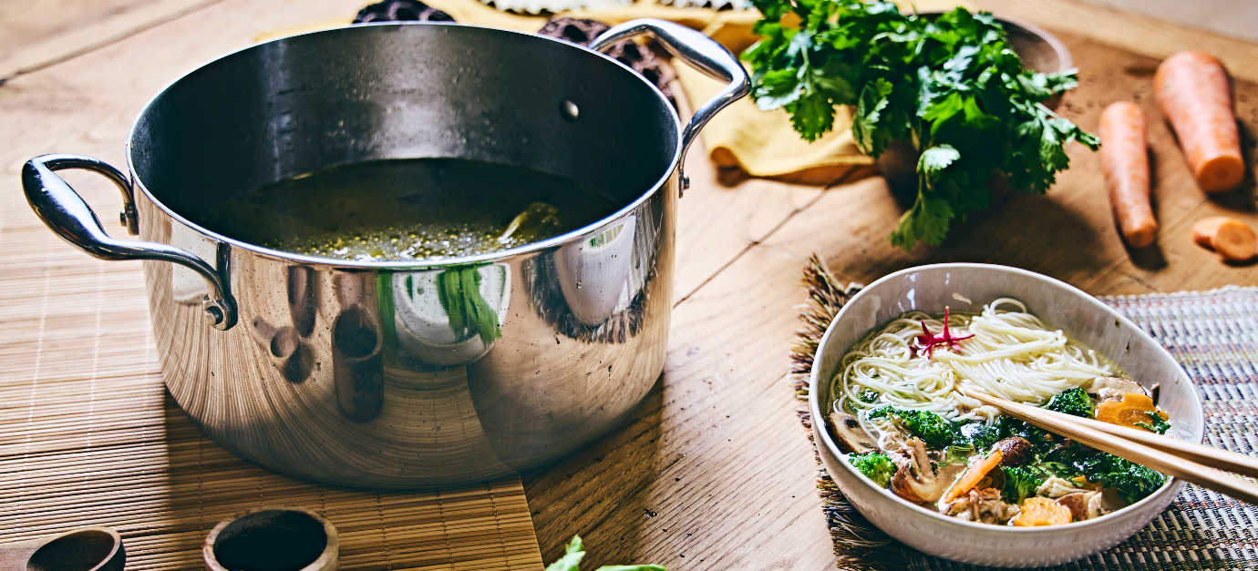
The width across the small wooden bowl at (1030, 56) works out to 13.8cm.
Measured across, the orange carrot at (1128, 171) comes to 2.6cm.
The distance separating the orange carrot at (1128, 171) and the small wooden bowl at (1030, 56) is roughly 9.9cm.
